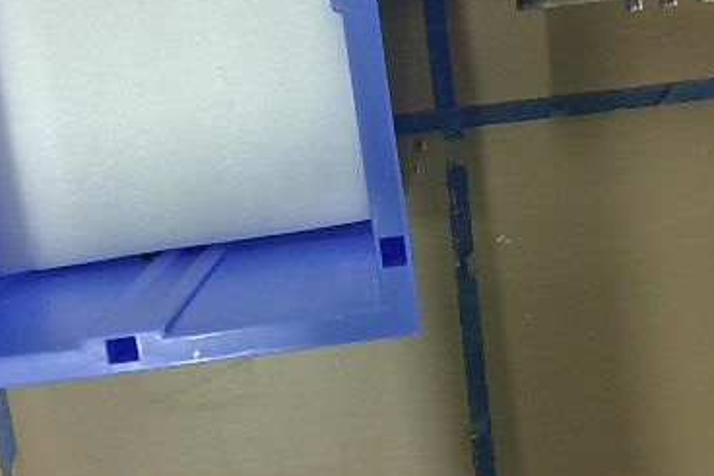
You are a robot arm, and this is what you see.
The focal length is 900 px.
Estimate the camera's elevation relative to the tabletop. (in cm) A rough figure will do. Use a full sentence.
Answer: The camera is 43 centimetres above the tabletop.
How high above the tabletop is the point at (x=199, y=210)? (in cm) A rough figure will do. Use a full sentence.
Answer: Measured up from the tabletop, the point at (x=199, y=210) is at 4 centimetres.
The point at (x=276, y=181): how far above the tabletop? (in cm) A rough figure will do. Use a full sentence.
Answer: The point at (x=276, y=181) is 4 centimetres above the tabletop.
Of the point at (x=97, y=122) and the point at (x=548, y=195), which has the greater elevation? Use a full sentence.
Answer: Of the point at (x=97, y=122) and the point at (x=548, y=195), the point at (x=97, y=122) is higher.
